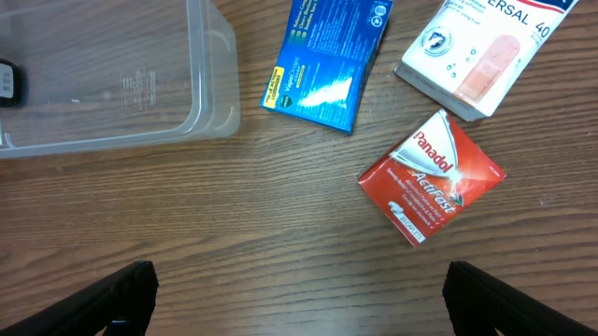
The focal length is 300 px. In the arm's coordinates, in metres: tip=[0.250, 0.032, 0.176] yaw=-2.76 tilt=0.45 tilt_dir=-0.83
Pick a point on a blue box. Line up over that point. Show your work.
Blue box: pixel (316, 84)
Going straight down, the gripper lands at: (331, 202)
Offset right in the image ≈ -0.010 m
Offset up in the image ≈ 0.100 m
Image right, in the arm's axes = (cos(yaw), sin(yaw)) = (cos(-2.76), sin(-2.76)) = (-0.928, -0.372)
Image up, in the arm's axes = (-sin(yaw), cos(yaw)) = (0.372, -0.928)
Move = offset right × image right + offset up × image up = -0.010 × (-0.928, -0.372) + 0.100 × (0.372, -0.928) = (0.046, -0.089) m
Target = tip + move = (0.250, 0.032) + (0.046, -0.089) = (0.296, -0.057) m
Distance to move = √(0.046² + (-0.089)²) = 0.100 m
Lined up to begin with (within 0.02 m)? 0.100 ≥ 0.02, so no
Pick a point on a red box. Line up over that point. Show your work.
Red box: pixel (434, 173)
Going straight down, the gripper lands at: (331, 202)
Offset right in the image ≈ 0.082 m
Offset up in the image ≈ 0.028 m
Image right, in the arm's axes = (cos(yaw), sin(yaw)) = (cos(-2.76), sin(-2.76)) = (-0.928, -0.372)
Image up, in the arm's axes = (-sin(yaw), cos(yaw)) = (0.372, -0.928)
Move = offset right × image right + offset up × image up = 0.082 × (-0.928, -0.372) + 0.028 × (0.372, -0.928) = (-0.066, -0.056) m
Target = tip + move = (0.250, 0.032) + (-0.066, -0.056) = (0.184, -0.024) m
Distance to move = √((-0.066)² + (-0.056)²) = 0.087 m
Lined up to begin with (within 0.02 m)? 0.087 ≥ 0.02, so no
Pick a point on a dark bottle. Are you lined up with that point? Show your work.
Dark bottle: pixel (15, 83)
Going straight down, the gripper lands at: (331, 202)
Offset right in the image ≈ -0.349 m
Offset up in the image ≈ 0.123 m
Image right, in the arm's axes = (cos(yaw), sin(yaw)) = (cos(-2.76), sin(-2.76)) = (-0.928, -0.372)
Image up, in the arm's axes = (-sin(yaw), cos(yaw)) = (0.372, -0.928)
Move = offset right × image right + offset up × image up = -0.349 × (-0.928, -0.372) + 0.123 × (0.372, -0.928) = (0.370, 0.016) m
Target = tip + move = (0.250, 0.032) + (0.370, 0.016) = (0.620, 0.048) m
Distance to move = √(0.370² + 0.016²) = 0.370 m
Lined up (within 0.02 m)? 0.370 ≥ 0.02, so no
